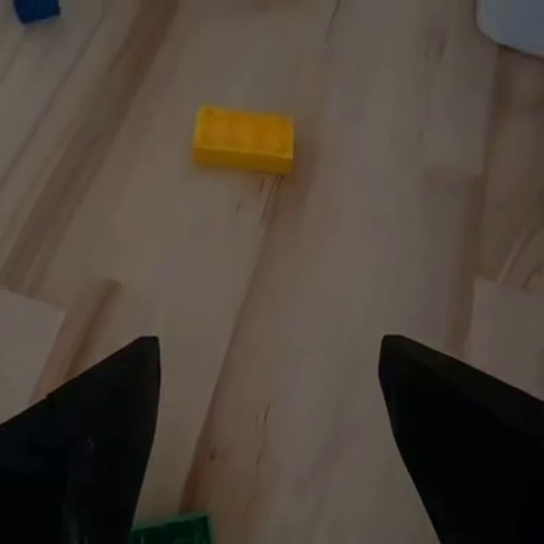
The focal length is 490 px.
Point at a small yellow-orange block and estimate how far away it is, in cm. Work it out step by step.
Location: (242, 138)
Opposite edges: (194, 134), (293, 145)
Apparent span = √((293 - 194)² + (145 - 134)²) = 100 px
Real span ≈ 6.2 cm
Depth = focal length · real span / apparent span = 490 · 6.2 / 100 = 30.4 cm
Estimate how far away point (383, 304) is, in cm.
30.0
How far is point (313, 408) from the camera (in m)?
0.274
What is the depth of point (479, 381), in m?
0.081
